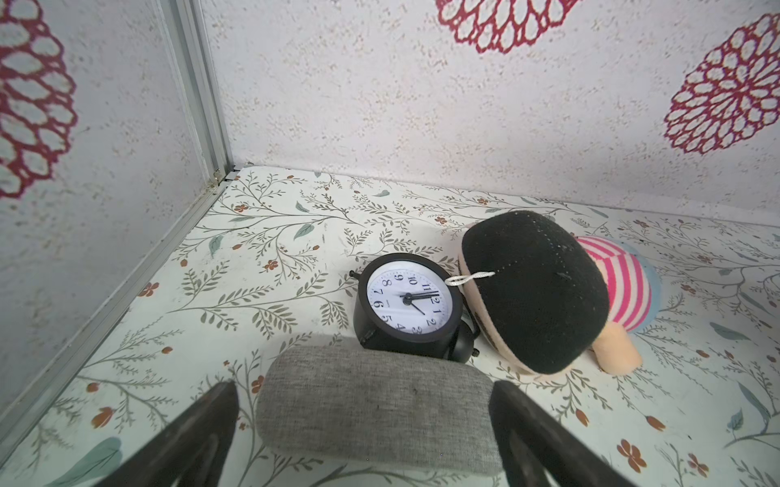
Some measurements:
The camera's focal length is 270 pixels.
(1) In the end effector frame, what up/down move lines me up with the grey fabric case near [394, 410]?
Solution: 7.1 centimetres down.
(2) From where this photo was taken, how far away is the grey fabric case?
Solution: About 16.4 centimetres.
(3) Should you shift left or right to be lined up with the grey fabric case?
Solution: Right.
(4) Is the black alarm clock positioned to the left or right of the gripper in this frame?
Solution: Right.
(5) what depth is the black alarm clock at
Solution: About 21.6 centimetres.
